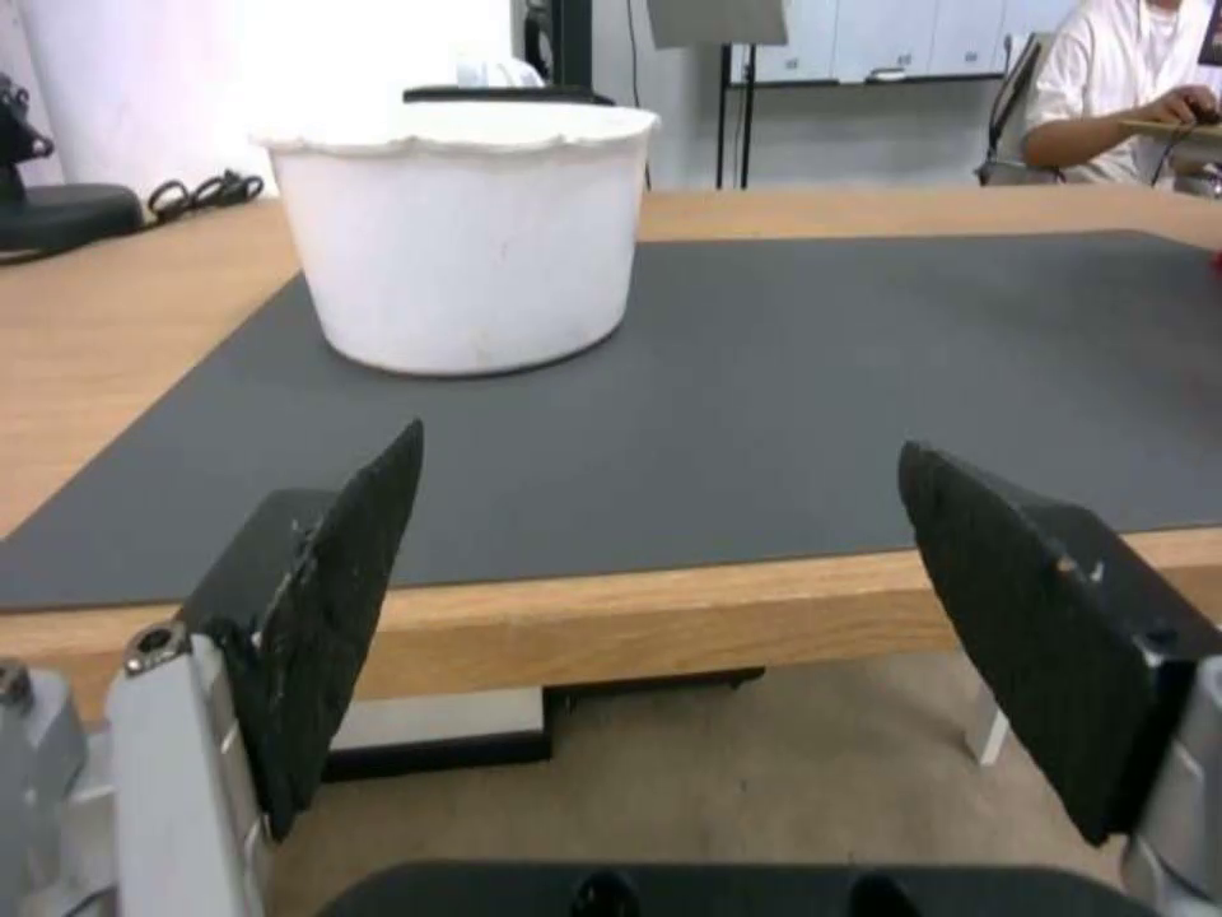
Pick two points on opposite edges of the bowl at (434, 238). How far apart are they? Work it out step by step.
Actual size ≈ 18.9 cm
Opposite edges: (293, 238), (635, 238)
Size in pixels = 635 − 293 = 342 px
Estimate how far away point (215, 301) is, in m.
0.448
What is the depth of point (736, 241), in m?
0.580
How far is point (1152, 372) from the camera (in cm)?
35.8
